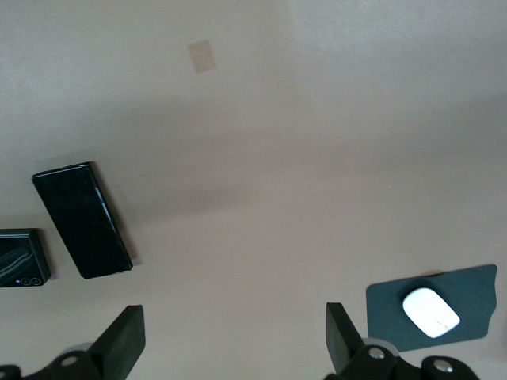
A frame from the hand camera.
Q: whats the distance gripper tips -> the long black phone located at column 81, row 219
A: 109.0 cm
B: 47.4 cm
C: 31.2 cm
D: 71.9 cm
A: C
Q: whats the distance gripper tips -> the small black phone located at column 22, row 257
A: 9.6 cm
B: 38.6 cm
C: 19.3 cm
A: B
